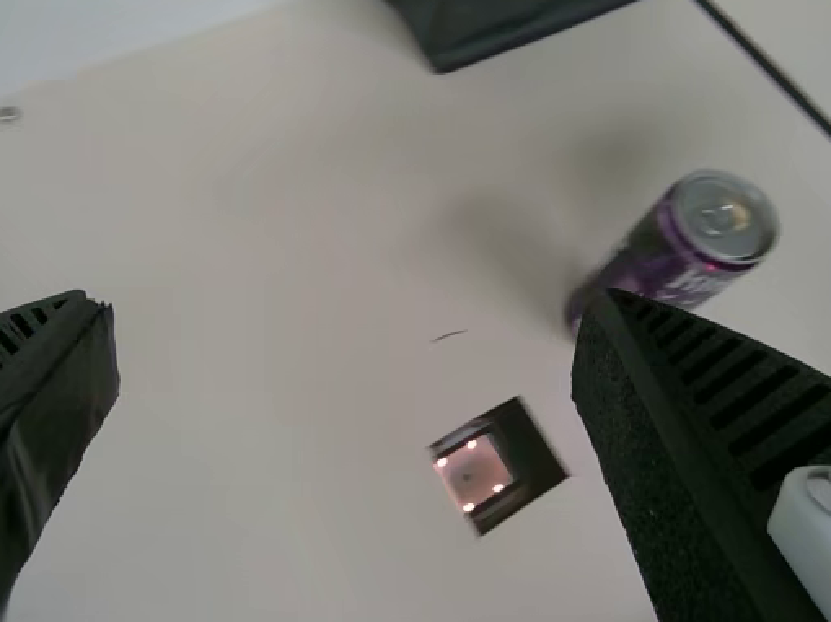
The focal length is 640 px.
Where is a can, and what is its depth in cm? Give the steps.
Pixel: (668, 259)
Edge pixels: (638, 222), (698, 306)
Span in pixels = √((698 - 638)² + (306 - 222)²) = 103 px
Actual span ≈ 5.8 cm
Depth = focal length × actual span / span in pixels = 640 × 5.8 / 103 = 36.0 cm
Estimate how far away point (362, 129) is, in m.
0.500
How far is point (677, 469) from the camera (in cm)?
7.7
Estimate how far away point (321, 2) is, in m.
0.555
